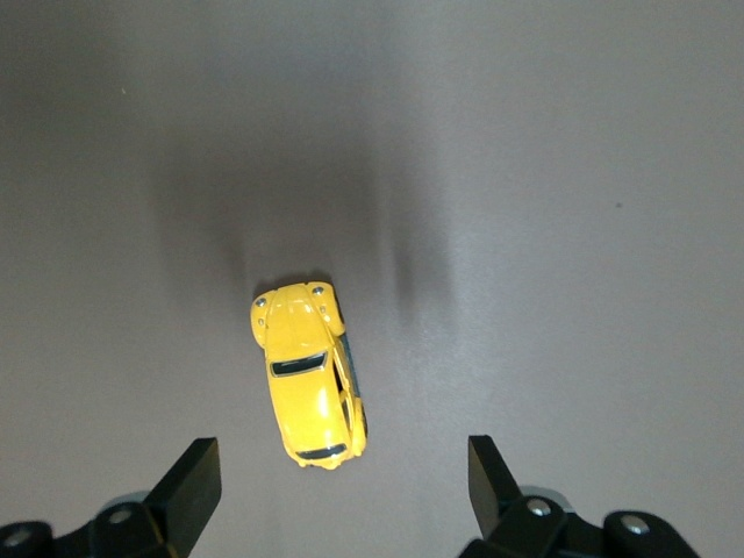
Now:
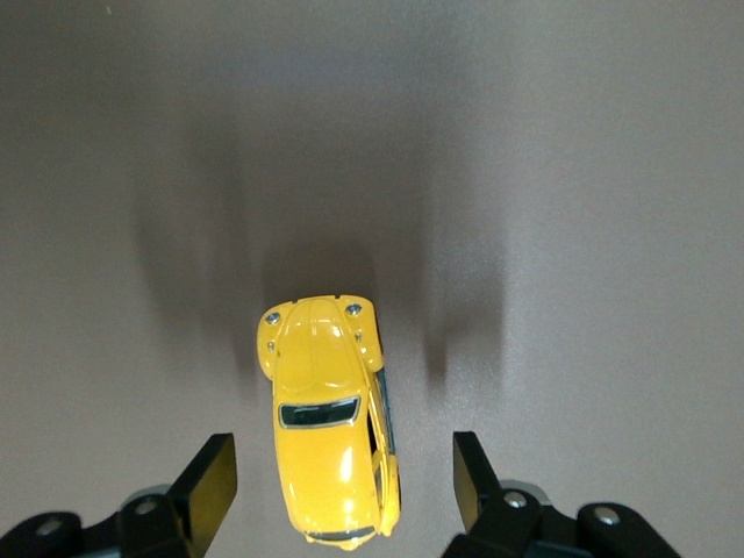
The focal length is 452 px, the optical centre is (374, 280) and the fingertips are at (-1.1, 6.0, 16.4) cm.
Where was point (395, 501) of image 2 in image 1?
[361, 429]
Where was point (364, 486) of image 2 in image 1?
[335, 413]
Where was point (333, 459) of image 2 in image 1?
[311, 396]
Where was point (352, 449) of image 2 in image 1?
[324, 388]
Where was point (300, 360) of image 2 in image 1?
[283, 330]
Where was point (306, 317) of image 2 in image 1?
[284, 300]
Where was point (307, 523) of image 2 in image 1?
[298, 445]
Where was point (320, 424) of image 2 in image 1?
[300, 371]
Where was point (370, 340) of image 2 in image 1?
[332, 311]
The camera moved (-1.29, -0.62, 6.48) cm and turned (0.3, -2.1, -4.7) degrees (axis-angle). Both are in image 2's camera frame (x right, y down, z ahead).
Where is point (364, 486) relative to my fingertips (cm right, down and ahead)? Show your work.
In image 1: (335, 413)
Lens distortion: small
With the camera's turn undone = (335, 413) rotated by (-0.3, 2.1, 4.7) degrees = (341, 412)
Disparity in y = 412 - 486 = -74 px
Pixels from centre = 412 - 280 = 132 px
Depth = (focal length * move down - pixels from centre * move ahead) / disparity = (452 * (-0.62) - 132 * 6.48) / (-74) = (-280.24 - 855.36) / (-74) = -1135.6 / (-74) = 15.3 cm
Right of the camera = (x - centre x) * depth / focal length = (364 - 374) * 15.3 / 452 = -0.3 cm
Down from the camera = (y - centre y) * depth / focal length = (486 - 280) * 15.3 / 452 = 7.0 cm
Offset = (right, down, depth) - fingertips = (-0.3, 7.0, 15.3) - (-1.1, 6.0, 16.4) = (0.8, 1.0, -1.1) cm
Between the fingers? yes
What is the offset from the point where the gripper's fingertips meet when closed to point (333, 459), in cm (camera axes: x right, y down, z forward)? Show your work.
In image 1: (311, 396)
Lens distortion: small
With the camera's turn undone = (311, 396) rotated by (-0.3, 2.1, 4.7) degrees = (318, 393)
Disparity in y = 393 - 459 = -66 px
Pixels from centre = 393 - 280 = 113 px
Depth = (focal length * move down - pixels from centre * move ahead) / disparity = (452 * (-0.62) - 113 * 6.48) / (-66) = (-280.24 - 732.24) / (-66) = -1012.48 / (-66) = 15.3 cm
Right of the camera = (x - centre x) * depth / focal length = (333 - 374) * 15.3 / 452 = -1.4 cm
Down from the camera = (y - centre y) * depth / focal length = (459 - 280) * 15.3 / 452 = 6.1 cm
Offset = (right, down, depth) - fingertips = (-1.4, 6.1, 15.3) - (-1.1, 6.0, 16.4) = (-0.3, 0.1, -1.1) cm
Between the fingers? yes
